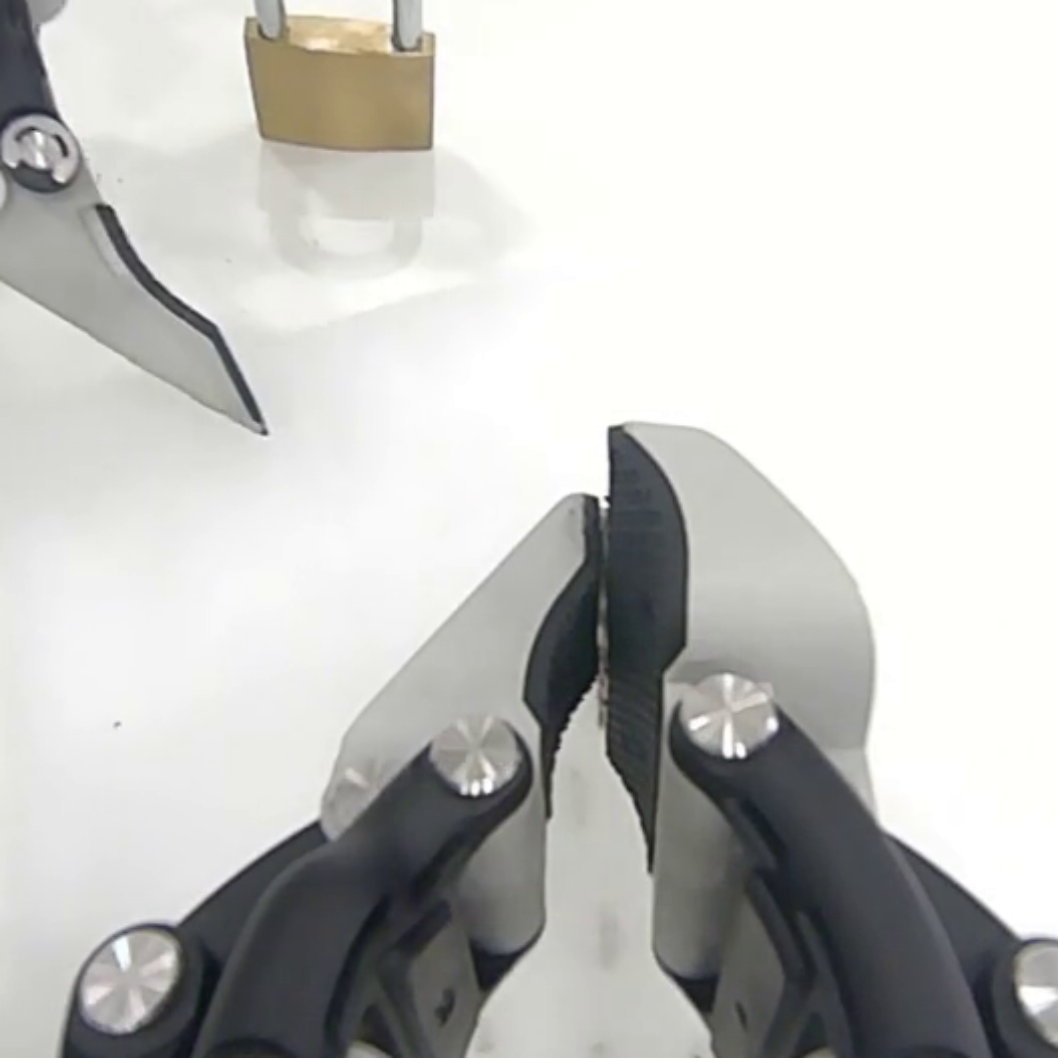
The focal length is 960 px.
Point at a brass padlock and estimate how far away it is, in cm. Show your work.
Pixel: (328, 77)
Endpoints: (245, 28), (424, 28)
Apparent span = 424 - 245 = 179 px
Real span ≈ 4.3 cm
Depth = focal length * real span / apparent span = 960 * 4.3 / 179 = 23.1 cm
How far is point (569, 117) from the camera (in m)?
0.269
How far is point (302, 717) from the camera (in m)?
0.186
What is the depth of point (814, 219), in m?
0.266
